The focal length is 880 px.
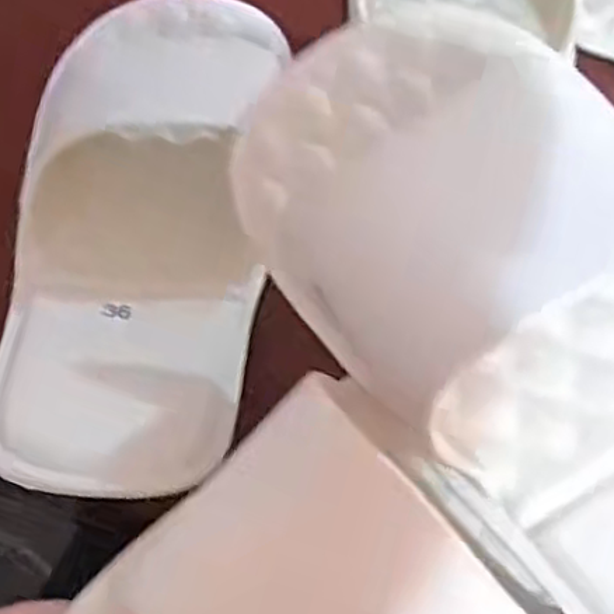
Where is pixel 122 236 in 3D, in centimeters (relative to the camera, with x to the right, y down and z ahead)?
(-7.3, -2.7, 35.2)

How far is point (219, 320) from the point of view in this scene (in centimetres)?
31.8

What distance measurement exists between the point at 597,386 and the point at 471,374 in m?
0.032

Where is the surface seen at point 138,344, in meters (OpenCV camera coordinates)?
(-0.058, 0.013, 0.299)

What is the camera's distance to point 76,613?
22.7cm

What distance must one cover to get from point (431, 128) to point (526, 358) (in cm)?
6.7

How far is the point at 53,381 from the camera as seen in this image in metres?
0.277

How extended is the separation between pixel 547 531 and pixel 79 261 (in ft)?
0.666

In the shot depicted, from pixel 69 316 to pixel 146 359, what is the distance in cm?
3.5

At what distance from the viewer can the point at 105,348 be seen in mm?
294

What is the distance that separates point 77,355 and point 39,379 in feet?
0.053

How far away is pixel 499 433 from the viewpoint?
9.35 inches

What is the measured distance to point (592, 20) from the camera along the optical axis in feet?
1.435

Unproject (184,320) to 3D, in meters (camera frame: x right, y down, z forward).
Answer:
(-0.044, 0.006, 0.315)

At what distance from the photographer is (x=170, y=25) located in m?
0.388

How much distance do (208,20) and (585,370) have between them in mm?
236

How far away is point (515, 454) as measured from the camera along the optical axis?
235mm

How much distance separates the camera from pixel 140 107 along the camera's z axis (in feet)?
1.258
